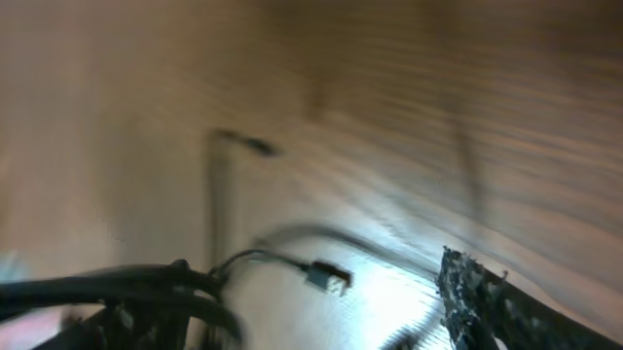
Give me the depth of the spot at pixel (449, 59).
18.2 centimetres

how much farther is the spot at pixel (128, 105) compared to the spot at pixel (418, 173)
18.7 centimetres

Estimate, in the real 3D scene, the distance from the spot at pixel (177, 90) to the spot at pixel (449, 59).
26.3 centimetres

Which has the larger distance to the camera, the spot at pixel (141, 207) or the spot at pixel (497, 324)?
The spot at pixel (141, 207)

distance from camera to the spot at pixel (177, 90)?
32.8 centimetres

How far back from the lens is the spot at pixel (344, 49)?
21.8 centimetres

Now find how far the spot at pixel (344, 49) is from the spot at pixel (128, 105).
29.9 centimetres

